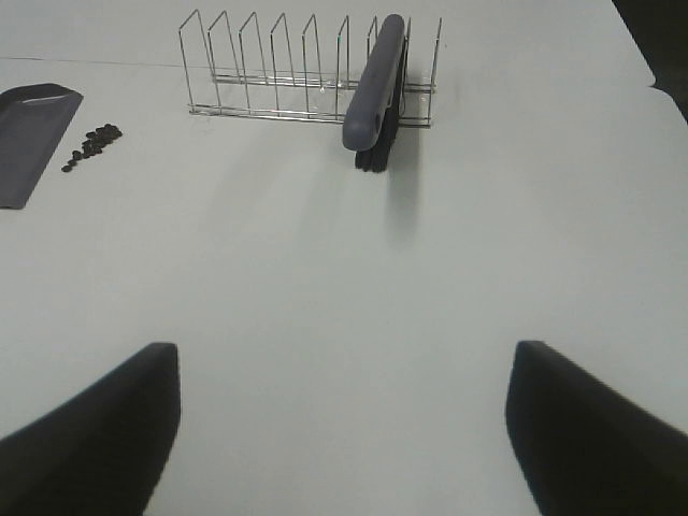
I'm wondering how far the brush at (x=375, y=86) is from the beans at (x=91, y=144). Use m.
It comes to 0.350 m.
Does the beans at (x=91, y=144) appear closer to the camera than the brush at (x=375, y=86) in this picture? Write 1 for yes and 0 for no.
0
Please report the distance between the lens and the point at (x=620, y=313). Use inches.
About 17.6 in from the camera.
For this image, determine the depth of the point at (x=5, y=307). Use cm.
Roughly 45.3 cm.
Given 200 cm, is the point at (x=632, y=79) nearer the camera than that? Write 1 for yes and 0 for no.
1
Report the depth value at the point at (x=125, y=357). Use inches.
The depth is 16.5 in.
